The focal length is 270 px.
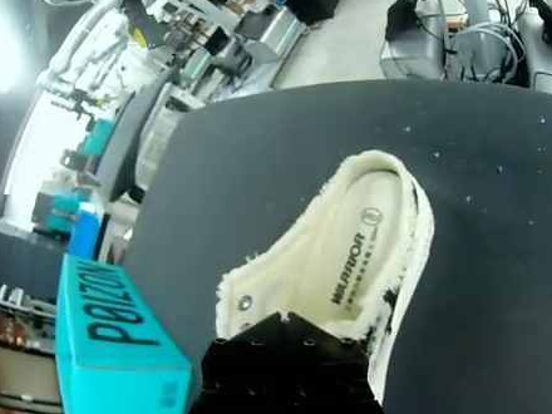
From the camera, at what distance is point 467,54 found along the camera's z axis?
0.633 meters

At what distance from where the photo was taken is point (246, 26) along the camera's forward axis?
1526 millimetres

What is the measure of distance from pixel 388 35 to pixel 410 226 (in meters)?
0.945

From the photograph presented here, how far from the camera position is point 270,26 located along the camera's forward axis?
1.566 m

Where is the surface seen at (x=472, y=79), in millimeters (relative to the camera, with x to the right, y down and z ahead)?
(684, -465, 666)

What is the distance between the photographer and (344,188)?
180mm

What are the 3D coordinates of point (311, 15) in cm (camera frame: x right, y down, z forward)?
(26.6, -151.7, 168.3)

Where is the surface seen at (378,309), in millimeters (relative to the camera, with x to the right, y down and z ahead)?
(46, 46, 107)

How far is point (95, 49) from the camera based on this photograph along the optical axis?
144.7cm

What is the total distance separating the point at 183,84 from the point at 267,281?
3.299 meters

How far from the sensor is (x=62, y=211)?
1330mm

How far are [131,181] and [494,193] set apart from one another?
1.235m

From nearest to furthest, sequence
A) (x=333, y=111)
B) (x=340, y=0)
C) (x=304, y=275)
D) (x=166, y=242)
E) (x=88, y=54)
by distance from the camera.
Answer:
1. (x=304, y=275)
2. (x=333, y=111)
3. (x=166, y=242)
4. (x=88, y=54)
5. (x=340, y=0)

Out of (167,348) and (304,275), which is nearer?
(304,275)

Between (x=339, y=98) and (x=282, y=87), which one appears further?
(x=282, y=87)

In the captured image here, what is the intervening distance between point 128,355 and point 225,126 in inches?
14.53

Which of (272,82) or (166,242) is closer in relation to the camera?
(166,242)

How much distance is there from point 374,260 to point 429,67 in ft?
2.923

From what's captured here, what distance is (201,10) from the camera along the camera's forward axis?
60.77 inches

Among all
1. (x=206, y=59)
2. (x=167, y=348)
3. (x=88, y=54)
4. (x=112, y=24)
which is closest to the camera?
(x=167, y=348)

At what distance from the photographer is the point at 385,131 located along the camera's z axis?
8.59 inches

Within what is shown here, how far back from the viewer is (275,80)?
5.780ft

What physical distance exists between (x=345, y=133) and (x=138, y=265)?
18.36 inches
